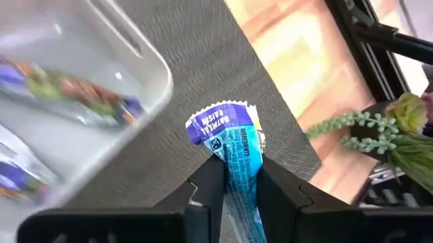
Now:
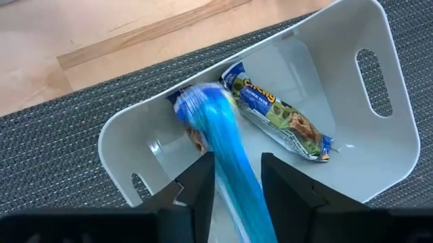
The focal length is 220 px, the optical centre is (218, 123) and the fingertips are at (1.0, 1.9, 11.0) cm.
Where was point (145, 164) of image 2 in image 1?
out of view
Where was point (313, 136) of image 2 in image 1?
[99, 96]
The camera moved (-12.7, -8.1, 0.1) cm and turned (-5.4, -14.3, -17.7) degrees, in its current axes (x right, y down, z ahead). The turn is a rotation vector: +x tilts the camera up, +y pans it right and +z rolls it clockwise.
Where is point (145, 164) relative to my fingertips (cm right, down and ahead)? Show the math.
Match in image 1: out of view, so can't triangulate
Depth ≈ 17.7 cm
Right of the camera = (x − centre x) × depth ÷ focal length = (145 − 218) × 17.7 ÷ 220 = -5.9 cm
Down from the camera = (y − centre y) × depth ÷ focal length = (164 − 123) × 17.7 ÷ 220 = 3.3 cm
From the fingertips = (right, down, depth) − fingertips = (-5.9, 3.3, 17.7) − (1.0, 1.9, 11.0) = (-6.9, 1.4, 6.7) cm
Between the fingers? no
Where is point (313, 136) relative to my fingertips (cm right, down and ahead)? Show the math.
Match in image 1: (99, 96)
Lens distortion: small
With the camera's turn undone = (99, 96) rotated by (5.4, 14.3, 17.7) degrees = (176, 53)
Shift in x = 176 − 313 = -137 px
Pixels from centre = 176 − 218 = -42 px
Depth = (focal length × move right − pixels from centre × move ahead) ÷ shift = (220 × (-12.7) − (-42) × 0.1) ÷ (-137) = (-2794 − (-4.2)) ÷ (-137) = -2789.8 ÷ (-137) = 20.4 cm
Right of the camera = (x − centre x) × depth ÷ focal length = (313 − 218) × 20.4 ÷ 220 = 8.8 cm
Down from the camera = (y − centre y) × depth ÷ focal length = (136 − 123) × 20.4 ÷ 220 = 1.2 cm
From the fingertips = (right, down, depth) − fingertips = (8.8, 1.2, 20.4) − (1.0, 1.9, 11.0) = (7.8, -0.7, 9.4) cm
Between the fingers? no
